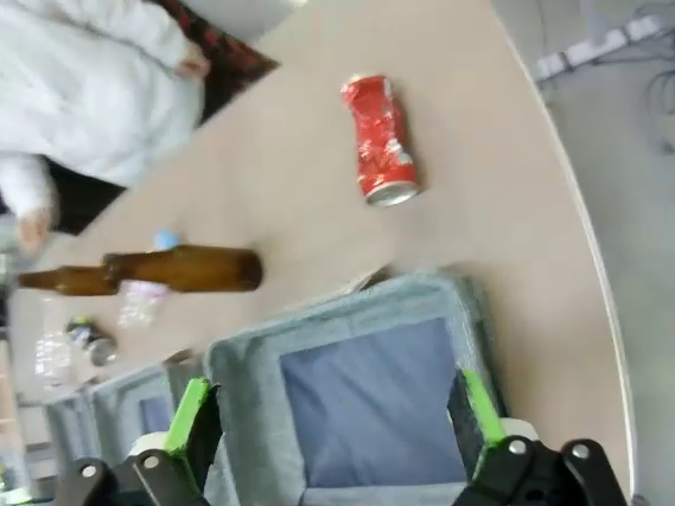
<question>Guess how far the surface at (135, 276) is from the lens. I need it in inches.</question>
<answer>15.6in</answer>
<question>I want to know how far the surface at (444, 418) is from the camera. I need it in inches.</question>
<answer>14.6in</answer>
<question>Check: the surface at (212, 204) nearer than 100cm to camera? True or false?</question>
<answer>true</answer>
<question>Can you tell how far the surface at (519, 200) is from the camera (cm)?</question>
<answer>35.4cm</answer>
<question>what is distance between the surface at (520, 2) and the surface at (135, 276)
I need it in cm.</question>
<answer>135.6cm</answer>
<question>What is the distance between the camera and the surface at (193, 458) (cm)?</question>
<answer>10.3cm</answer>
